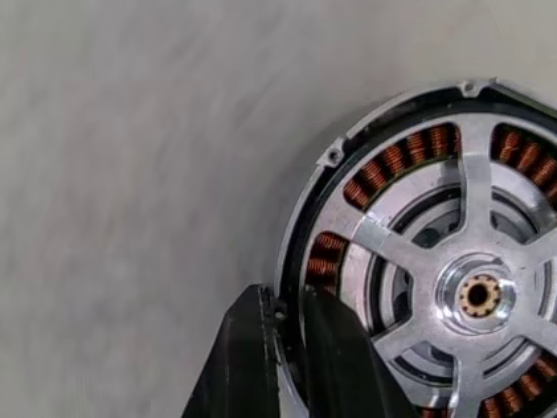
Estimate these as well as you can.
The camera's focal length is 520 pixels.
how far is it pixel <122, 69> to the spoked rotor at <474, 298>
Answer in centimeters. About 9.2 cm apart.
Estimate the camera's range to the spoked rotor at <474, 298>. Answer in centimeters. It's 10.2 cm away.
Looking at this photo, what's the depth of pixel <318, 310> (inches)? Estimated at 3.4 in.
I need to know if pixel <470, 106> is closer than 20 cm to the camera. Yes.
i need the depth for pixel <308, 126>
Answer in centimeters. Its depth is about 14.4 cm.
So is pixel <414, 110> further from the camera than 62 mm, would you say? Yes.
